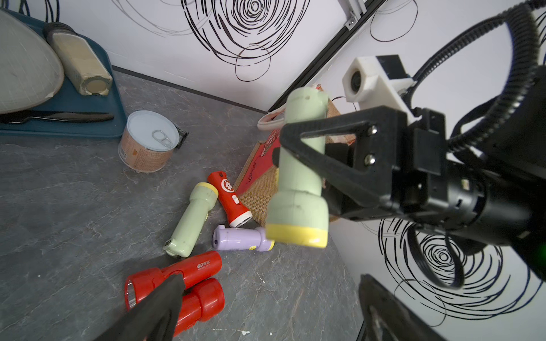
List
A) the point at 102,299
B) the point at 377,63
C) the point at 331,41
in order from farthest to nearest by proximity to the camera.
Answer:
the point at 331,41 > the point at 102,299 > the point at 377,63

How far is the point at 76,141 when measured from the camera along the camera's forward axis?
10.95 inches

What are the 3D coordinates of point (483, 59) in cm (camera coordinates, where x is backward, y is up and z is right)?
(-46.2, 24.8, 49.8)

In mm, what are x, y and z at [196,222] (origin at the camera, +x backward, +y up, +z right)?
(-306, -78, -124)

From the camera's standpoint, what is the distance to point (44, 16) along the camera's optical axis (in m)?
0.32

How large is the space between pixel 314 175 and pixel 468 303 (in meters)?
0.67

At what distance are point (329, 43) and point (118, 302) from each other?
79.3 centimetres

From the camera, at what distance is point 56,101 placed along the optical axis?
28.0cm

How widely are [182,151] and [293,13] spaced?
0.45 m

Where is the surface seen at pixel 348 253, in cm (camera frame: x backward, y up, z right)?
(-66.1, -26.9, 26.1)

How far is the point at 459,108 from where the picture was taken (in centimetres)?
48.7

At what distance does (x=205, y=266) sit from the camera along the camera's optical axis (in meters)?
0.28

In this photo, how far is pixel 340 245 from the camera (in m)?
0.68

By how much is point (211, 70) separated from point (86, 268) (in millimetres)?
492

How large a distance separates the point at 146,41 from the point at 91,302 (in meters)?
0.45

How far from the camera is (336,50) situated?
65.2 cm

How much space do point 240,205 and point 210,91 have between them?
0.39 meters

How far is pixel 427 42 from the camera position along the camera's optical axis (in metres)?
0.52

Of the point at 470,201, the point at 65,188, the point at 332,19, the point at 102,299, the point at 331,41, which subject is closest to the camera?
the point at 470,201

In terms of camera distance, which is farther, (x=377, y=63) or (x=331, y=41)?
(x=331, y=41)

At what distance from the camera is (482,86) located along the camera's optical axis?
46.4 centimetres

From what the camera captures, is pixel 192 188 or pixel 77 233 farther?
pixel 192 188
